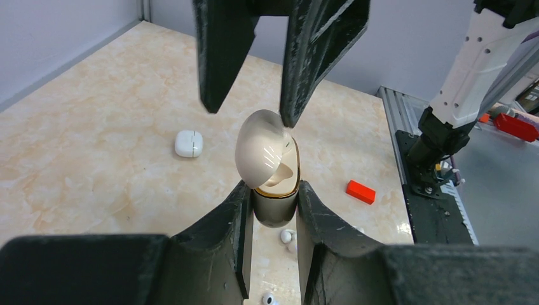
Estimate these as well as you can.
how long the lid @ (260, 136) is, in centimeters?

Maybe 3.7 centimeters.

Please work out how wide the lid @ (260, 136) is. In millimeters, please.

Looks like 21 millimeters.

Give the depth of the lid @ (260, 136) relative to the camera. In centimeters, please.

It's about 12.1 centimeters away.

